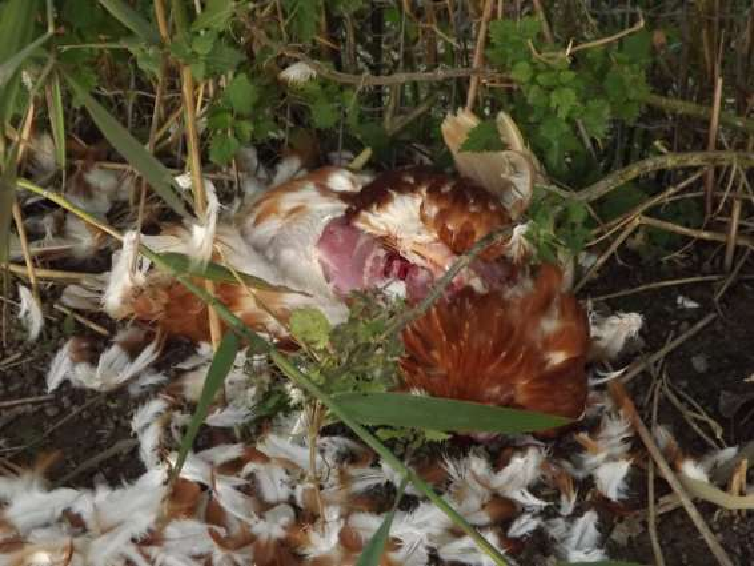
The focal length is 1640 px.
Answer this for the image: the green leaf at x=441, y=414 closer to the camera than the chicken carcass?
Yes
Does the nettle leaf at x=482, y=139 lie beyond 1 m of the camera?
Yes
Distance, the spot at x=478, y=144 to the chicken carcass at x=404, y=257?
0.11 m
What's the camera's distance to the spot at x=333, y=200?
1.48 m
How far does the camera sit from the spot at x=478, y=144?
1.39 m
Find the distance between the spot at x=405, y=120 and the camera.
1.56 m
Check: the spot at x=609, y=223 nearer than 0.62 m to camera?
No
